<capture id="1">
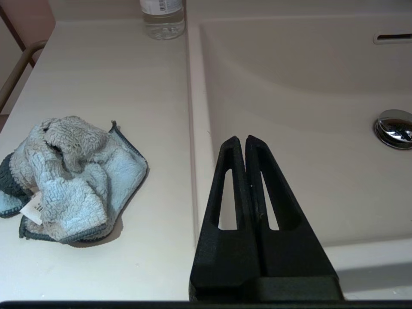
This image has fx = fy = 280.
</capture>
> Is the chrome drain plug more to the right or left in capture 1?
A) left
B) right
B) right
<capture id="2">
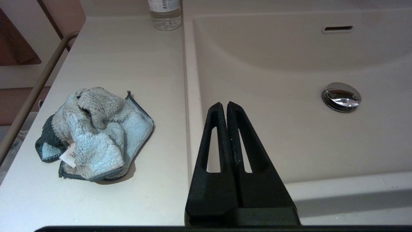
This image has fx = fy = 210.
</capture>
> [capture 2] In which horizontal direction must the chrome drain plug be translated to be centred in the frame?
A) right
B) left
B) left
